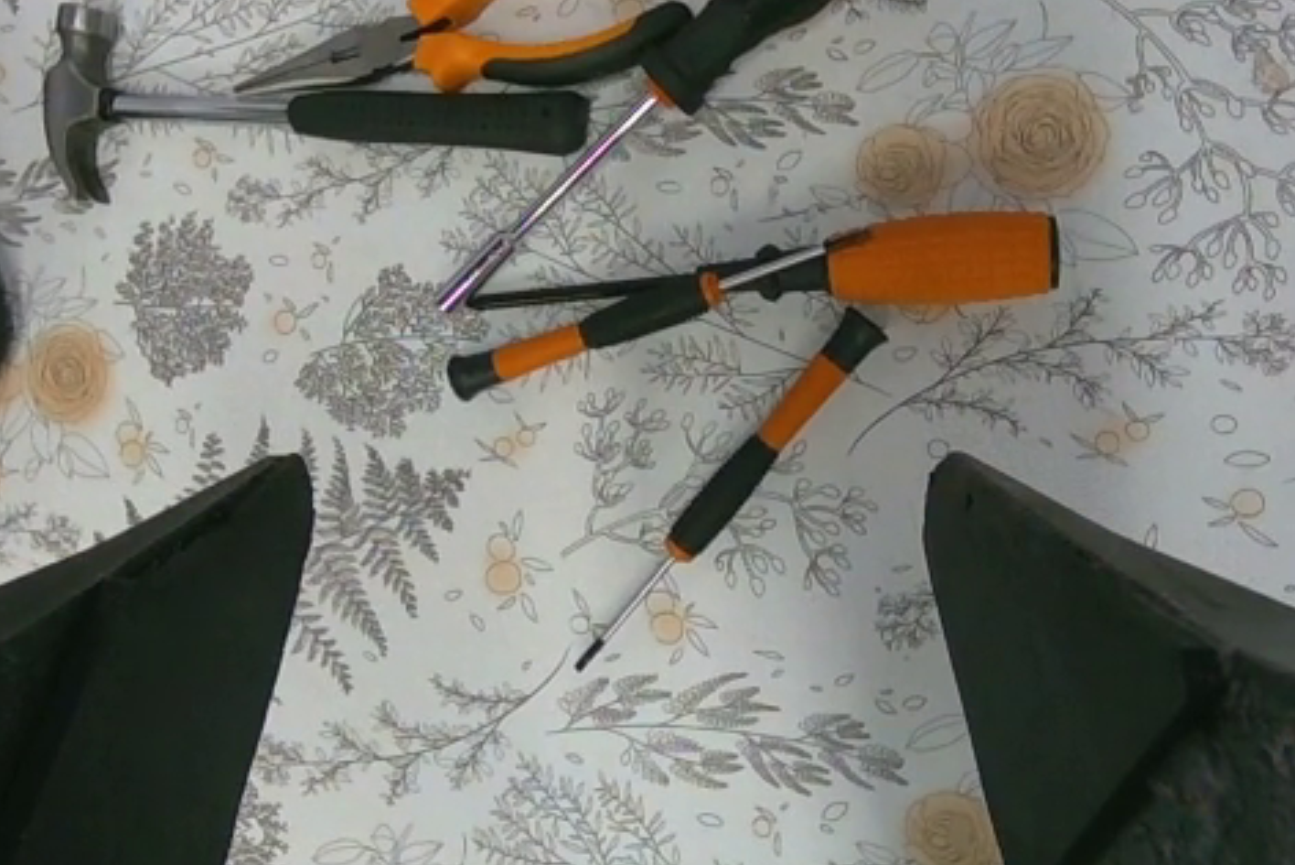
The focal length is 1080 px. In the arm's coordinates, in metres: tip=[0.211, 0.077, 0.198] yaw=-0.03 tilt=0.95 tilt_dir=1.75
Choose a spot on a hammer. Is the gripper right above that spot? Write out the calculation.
Hammer: at (550, 119)
Going straight down, the gripper lands at: (787, 435)
Gap right in the image ≈ -0.074 m
Gap up in the image ≈ 0.101 m
Image right, in the arm's axes = (cos(yaw), sin(yaw)) = (cos(-0.03), sin(-0.03)) = (1.000, -0.030)
Image up, in the arm's axes = (-sin(yaw), cos(yaw)) = (0.030, 1.000)
Move = gap right · image right + gap up · image up = -0.074 · (1.000, -0.030) + 0.101 · (0.030, 1.000) = (-0.071, 0.103) m
New position = tip + move = (0.211, 0.077) + (-0.071, 0.103) = (0.140, 0.180) m
Length of the move = √((-0.071)² + 0.103²) = 0.125 m
Lined up (within 0.02 m)? 0.125 ≥ 0.02, so no
